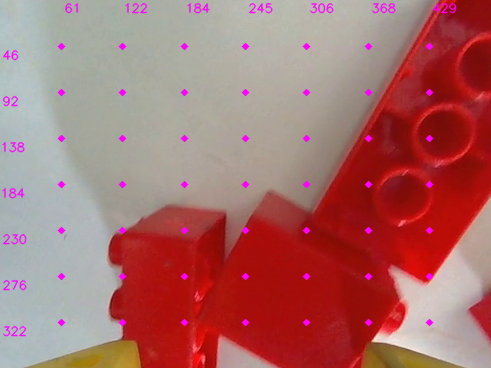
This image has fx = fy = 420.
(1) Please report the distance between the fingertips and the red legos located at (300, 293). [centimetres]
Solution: Around 1.9 centimeters to the red legos located at (300, 293).
